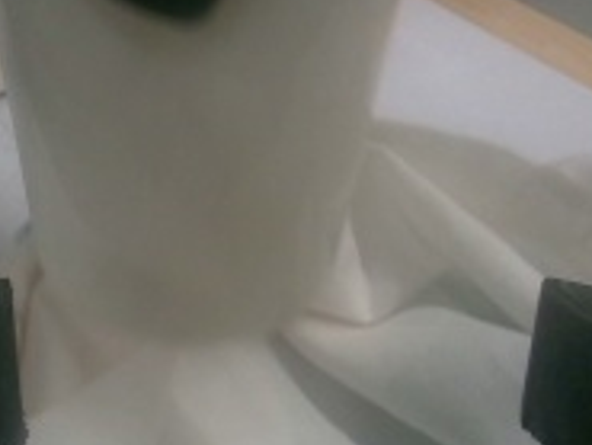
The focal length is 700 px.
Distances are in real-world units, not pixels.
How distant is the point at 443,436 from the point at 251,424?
6.0 centimetres

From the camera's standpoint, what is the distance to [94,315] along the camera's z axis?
0.594 ft

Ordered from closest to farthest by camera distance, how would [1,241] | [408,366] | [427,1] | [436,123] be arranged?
1. [408,366]
2. [1,241]
3. [436,123]
4. [427,1]

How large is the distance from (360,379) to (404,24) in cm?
29.5

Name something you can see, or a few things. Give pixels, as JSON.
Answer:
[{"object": "cup", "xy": [190, 139]}]

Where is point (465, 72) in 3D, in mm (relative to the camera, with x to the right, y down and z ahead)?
(96, -86, 426)

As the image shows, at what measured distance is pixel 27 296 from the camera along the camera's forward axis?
18.7cm

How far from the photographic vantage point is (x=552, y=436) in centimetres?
9.4

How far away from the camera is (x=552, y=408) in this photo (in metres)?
0.09

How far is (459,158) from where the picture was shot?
9.37 inches

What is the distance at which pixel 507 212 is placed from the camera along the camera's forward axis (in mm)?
235

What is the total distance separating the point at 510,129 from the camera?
0.39 m

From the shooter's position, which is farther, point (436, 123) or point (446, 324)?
point (436, 123)

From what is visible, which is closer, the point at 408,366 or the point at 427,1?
the point at 408,366

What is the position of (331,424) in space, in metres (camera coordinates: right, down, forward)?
(0.011, 0.067, 0.230)

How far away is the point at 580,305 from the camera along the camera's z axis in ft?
0.30

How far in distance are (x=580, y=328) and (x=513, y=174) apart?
148mm

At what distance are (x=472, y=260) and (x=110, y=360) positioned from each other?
0.12 m
